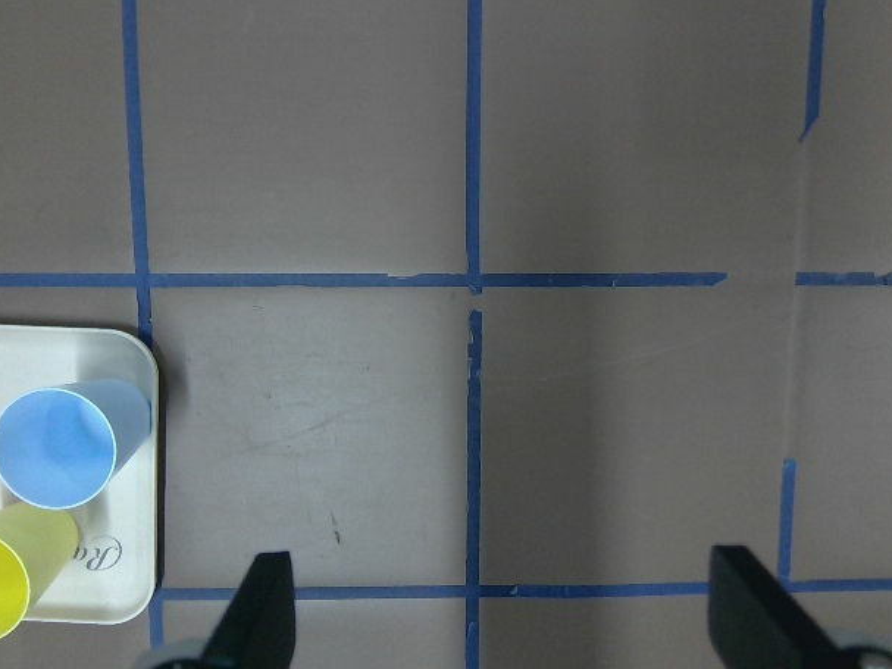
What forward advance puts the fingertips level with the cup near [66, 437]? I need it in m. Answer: About 0.312 meters.
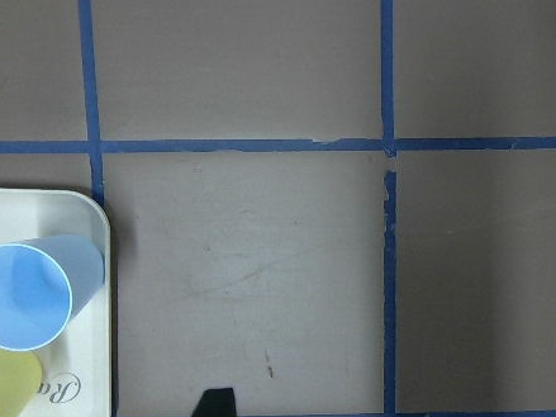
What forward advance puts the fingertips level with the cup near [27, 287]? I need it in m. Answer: About 0.299 meters.
